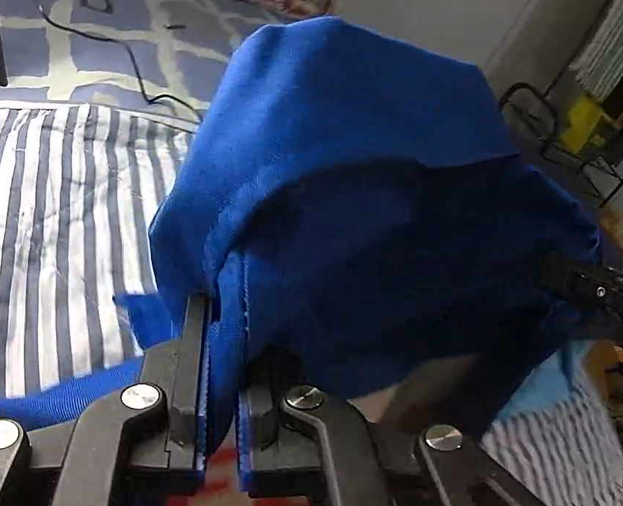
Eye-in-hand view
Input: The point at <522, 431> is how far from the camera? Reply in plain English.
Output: The distance between the lens and the point at <522, 431> is 421 mm.
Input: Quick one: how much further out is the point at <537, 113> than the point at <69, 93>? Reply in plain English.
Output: Behind the point at <69, 93>, at a greater camera distance, sits the point at <537, 113>, by 1439 mm.
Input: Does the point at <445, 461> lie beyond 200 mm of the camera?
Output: No
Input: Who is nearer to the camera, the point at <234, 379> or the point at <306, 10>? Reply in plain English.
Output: Between the point at <234, 379> and the point at <306, 10>, the one that comes first in depth is the point at <234, 379>.
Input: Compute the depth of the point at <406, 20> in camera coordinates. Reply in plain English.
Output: The distance between the camera and the point at <406, 20> comes out to 1625 mm.
